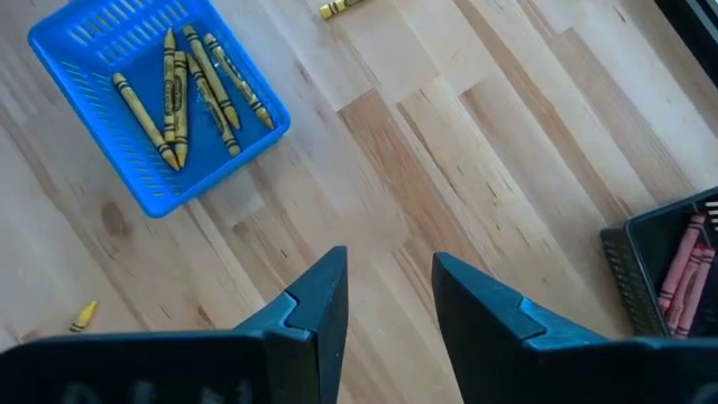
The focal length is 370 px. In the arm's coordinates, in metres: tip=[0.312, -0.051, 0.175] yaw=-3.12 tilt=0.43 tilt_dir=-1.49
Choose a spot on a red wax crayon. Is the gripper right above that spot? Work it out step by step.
Red wax crayon: at (693, 229)
Going straight down, the gripper lands at: (384, 240)
Error right in the picture: about 0.249 m
Error up in the picture: about 0.009 m
Picture right, in the arm's axes = (cos(yaw), sin(yaw)) = (cos(-3.12), sin(-3.12)) = (-1.000, -0.022)
Picture up, in the arm's axes = (-sin(yaw), cos(yaw)) = (0.022, -1.000)
Move = error right * picture right + error up * picture up = 0.249 * (-1.000, -0.022) + 0.009 * (0.022, -1.000) = (-0.249, -0.014) m
Target = tip + move = (0.312, -0.051) + (-0.249, -0.014) = (0.063, -0.065) m
Length of the move = sqrt((-0.249)^2 + (-0.014)^2) = 0.249 m
Lined up (within 0.02 m)? 0.249 >= 0.02, so no
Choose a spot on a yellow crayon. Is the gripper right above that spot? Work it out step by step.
Yellow crayon: at (126, 90)
Going straight down, the gripper lands at: (384, 240)
Error right in the picture: about -0.205 m
Error up in the picture: about 0.118 m
Picture right, in the arm's axes = (cos(yaw), sin(yaw)) = (cos(-3.12), sin(-3.12)) = (-1.000, -0.022)
Picture up, in the arm's axes = (-sin(yaw), cos(yaw)) = (0.022, -1.000)
Move = error right * picture right + error up * picture up = -0.205 * (-1.000, -0.022) + 0.118 * (0.022, -1.000) = (0.208, -0.113) m
Target = tip + move = (0.312, -0.051) + (0.208, -0.113) = (0.520, -0.164) m
Length of the move = sqrt(0.208^2 + (-0.113)^2) = 0.237 m
Lined up (within 0.02 m)? 0.237 >= 0.02, so no
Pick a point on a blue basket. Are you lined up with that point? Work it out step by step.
Blue basket: at (98, 39)
Going straight down, the gripper lands at: (384, 240)
Error right in the picture: about -0.212 m
Error up in the picture: about 0.148 m
Picture right, in the arm's axes = (cos(yaw), sin(yaw)) = (cos(-3.12), sin(-3.12)) = (-1.000, -0.022)
Picture up, in the arm's axes = (-sin(yaw), cos(yaw)) = (0.022, -1.000)
Move = error right * picture right + error up * picture up = -0.212 * (-1.000, -0.022) + 0.148 * (0.022, -1.000) = (0.215, -0.143) m
Target = tip + move = (0.312, -0.051) + (0.215, -0.143) = (0.527, -0.194) m
Length of the move = sqrt(0.215^2 + (-0.143)^2) = 0.258 m
Lined up (within 0.02 m)? 0.258 >= 0.02, so no
